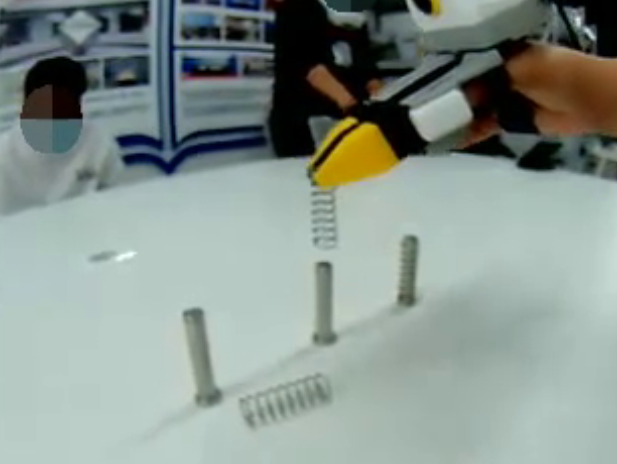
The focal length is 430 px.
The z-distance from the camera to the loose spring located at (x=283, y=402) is 236mm.
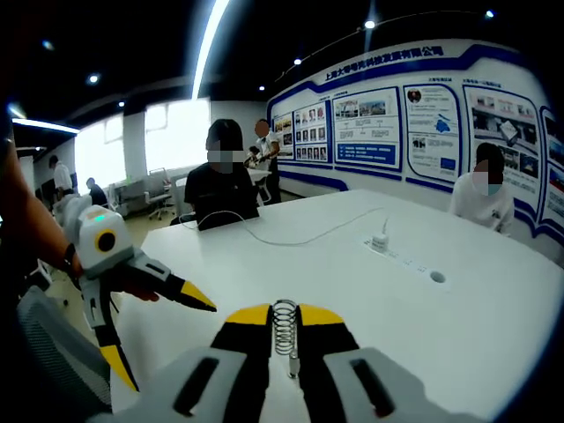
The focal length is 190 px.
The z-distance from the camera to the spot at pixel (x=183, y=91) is 3125mm.
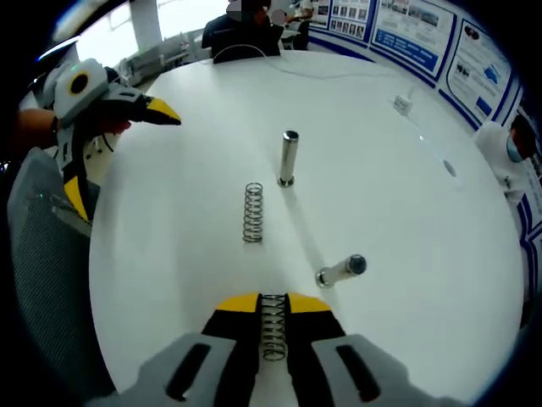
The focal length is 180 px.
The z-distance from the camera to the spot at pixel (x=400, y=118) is 271mm.
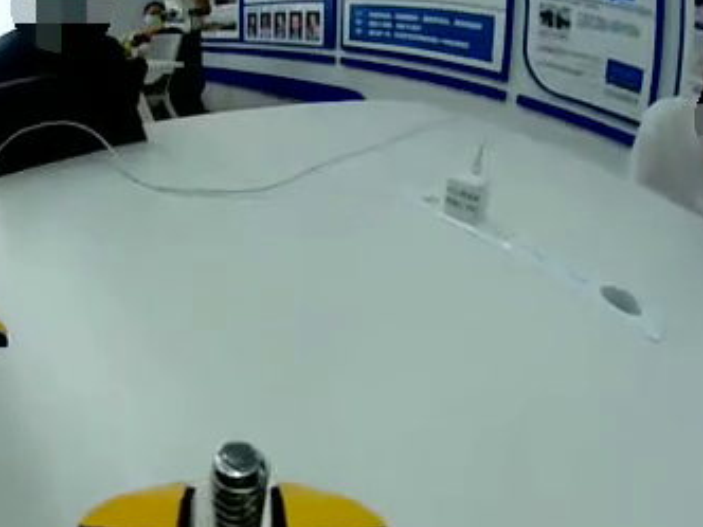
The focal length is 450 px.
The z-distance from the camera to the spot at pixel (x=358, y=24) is 2522mm.
